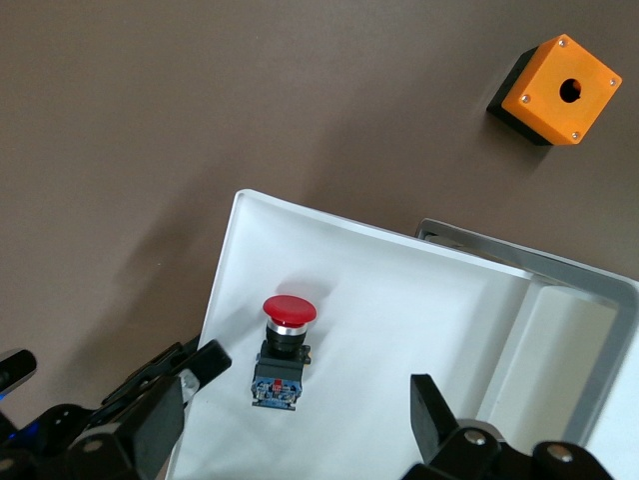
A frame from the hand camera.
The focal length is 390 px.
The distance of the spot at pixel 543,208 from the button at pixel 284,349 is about 358 millimeters.
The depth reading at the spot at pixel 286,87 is 404 millimeters.
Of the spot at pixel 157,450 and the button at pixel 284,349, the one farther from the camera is the button at pixel 284,349.
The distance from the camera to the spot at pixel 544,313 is 234 millimeters.
